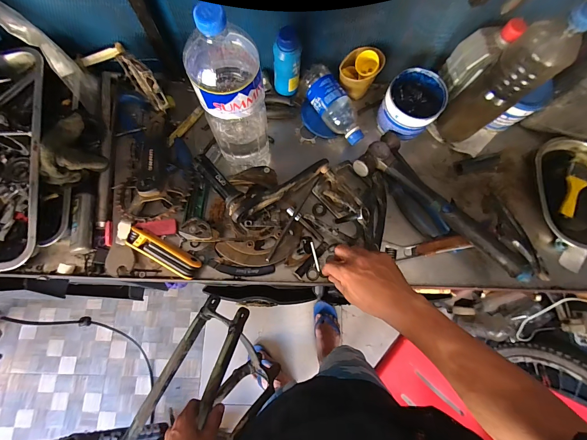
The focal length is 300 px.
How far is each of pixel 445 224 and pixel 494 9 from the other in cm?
34.4

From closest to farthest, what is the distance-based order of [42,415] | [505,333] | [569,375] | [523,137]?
[523,137] → [569,375] → [505,333] → [42,415]

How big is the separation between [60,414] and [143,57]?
1.39 metres

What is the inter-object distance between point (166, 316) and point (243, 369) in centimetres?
72.8

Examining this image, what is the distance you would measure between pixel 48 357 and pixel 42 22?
50.86 inches

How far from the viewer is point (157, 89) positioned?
1.706ft

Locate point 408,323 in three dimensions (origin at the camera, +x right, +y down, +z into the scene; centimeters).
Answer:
(15.0, 13.5, 38.8)

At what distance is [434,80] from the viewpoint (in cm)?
53.9

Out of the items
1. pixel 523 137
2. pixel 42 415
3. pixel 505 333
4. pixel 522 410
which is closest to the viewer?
pixel 522 410

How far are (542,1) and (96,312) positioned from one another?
5.372 feet

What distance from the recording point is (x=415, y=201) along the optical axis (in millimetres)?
544

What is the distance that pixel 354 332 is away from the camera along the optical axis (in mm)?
1281

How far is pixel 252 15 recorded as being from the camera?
49.0cm

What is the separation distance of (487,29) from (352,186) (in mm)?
325

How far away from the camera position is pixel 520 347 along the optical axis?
3.333 feet

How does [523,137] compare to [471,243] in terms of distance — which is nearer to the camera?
[471,243]

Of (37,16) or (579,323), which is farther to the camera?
(579,323)

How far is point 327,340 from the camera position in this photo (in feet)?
4.06

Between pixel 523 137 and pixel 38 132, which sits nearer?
pixel 38 132

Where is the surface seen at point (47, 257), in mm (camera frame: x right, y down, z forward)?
(-435, 66, 527)

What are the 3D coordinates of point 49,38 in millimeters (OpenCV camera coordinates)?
(-406, -303, 495)

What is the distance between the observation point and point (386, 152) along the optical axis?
0.54 m

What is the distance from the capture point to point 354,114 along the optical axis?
0.57 meters
